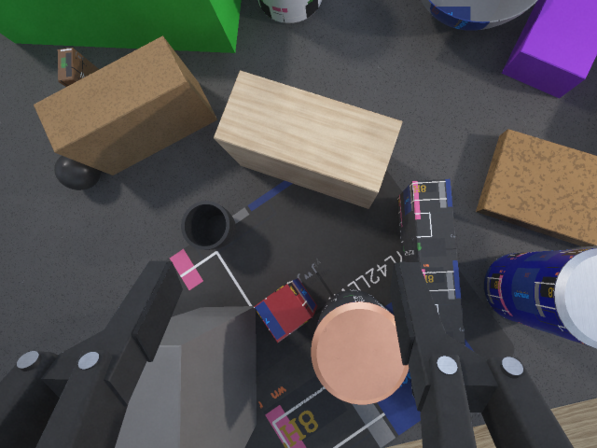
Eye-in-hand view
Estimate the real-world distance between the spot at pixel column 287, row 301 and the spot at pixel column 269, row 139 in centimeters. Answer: 13.2
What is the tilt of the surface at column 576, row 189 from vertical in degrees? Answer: 90
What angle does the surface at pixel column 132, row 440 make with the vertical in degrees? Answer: 90
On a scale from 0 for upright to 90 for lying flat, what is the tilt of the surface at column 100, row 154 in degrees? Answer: 0
